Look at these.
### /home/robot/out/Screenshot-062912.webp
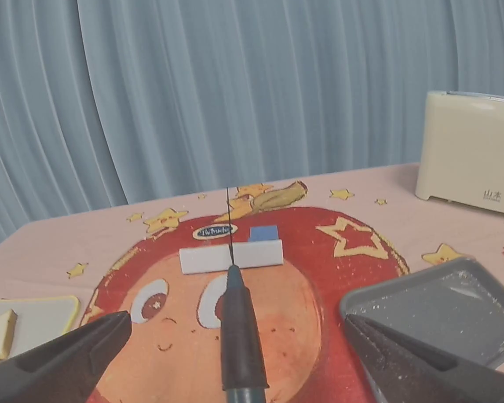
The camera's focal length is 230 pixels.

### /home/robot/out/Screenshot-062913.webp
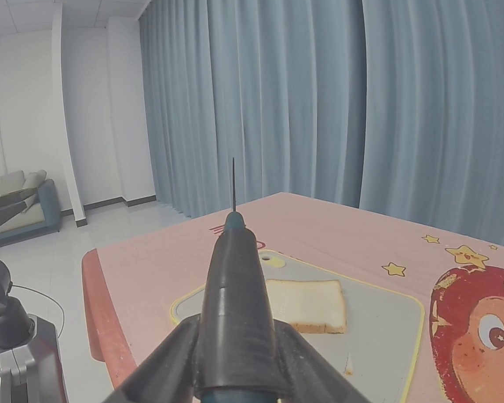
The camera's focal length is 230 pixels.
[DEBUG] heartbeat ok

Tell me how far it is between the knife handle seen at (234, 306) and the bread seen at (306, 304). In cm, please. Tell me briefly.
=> About 20.3 cm, straight-line.
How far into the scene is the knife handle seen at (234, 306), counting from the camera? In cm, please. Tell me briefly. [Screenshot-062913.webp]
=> I'd say 6.4 cm.
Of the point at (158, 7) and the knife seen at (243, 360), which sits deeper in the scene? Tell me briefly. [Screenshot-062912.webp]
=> Probably the point at (158, 7).
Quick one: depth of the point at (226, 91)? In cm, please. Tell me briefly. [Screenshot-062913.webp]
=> The camera is 160.0 cm from the point at (226, 91).
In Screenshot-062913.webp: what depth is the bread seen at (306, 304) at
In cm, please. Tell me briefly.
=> About 23.7 cm.
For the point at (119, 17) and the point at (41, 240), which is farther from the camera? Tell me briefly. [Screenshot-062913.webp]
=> The point at (119, 17).
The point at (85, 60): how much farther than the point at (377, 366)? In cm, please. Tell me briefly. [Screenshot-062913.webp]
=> The gap is 231.8 cm.
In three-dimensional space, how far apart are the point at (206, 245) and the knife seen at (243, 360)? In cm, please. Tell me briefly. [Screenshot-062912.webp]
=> roughly 20.4 cm
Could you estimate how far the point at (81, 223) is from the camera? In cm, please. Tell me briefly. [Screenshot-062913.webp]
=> Close to 247.7 cm.
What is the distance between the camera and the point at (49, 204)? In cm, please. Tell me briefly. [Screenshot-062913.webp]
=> 208.0 cm, roughly.
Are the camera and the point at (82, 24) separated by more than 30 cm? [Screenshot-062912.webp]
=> yep
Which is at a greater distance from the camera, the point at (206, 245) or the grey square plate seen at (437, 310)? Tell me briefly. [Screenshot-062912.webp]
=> The point at (206, 245), it's more distant.
